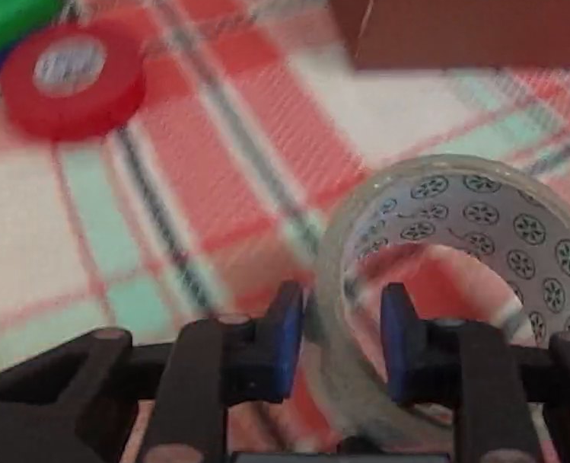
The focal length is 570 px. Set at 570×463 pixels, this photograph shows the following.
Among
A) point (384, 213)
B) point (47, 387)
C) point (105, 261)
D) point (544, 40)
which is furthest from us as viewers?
point (544, 40)

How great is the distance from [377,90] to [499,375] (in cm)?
20.8

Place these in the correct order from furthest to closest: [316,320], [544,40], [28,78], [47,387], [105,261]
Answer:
[544,40], [28,78], [105,261], [316,320], [47,387]

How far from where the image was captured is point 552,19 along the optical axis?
0.837 ft

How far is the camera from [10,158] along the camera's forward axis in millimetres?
226

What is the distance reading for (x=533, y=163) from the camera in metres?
0.25

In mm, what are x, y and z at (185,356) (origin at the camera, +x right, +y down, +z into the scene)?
(-17, 21, 92)

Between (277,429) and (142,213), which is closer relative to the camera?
(277,429)

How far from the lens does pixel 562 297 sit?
15.7 centimetres

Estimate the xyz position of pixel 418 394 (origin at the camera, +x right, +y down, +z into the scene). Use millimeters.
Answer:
(25, 31, 103)

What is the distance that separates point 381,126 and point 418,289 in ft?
0.28

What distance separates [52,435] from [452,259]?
0.584ft

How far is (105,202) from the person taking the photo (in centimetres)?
21.9

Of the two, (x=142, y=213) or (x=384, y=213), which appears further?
(x=142, y=213)

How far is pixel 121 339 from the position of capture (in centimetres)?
9.8

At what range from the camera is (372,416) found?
0.12 metres

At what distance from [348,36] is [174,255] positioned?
5.69 inches

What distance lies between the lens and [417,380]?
0.10 metres

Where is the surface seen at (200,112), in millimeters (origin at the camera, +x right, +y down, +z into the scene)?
(-39, -53, 251)

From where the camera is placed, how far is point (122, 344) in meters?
0.10

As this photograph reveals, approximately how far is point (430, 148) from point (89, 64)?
16.1 cm

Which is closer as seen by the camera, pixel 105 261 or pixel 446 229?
pixel 446 229

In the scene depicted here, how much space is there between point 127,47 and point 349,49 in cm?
10.9
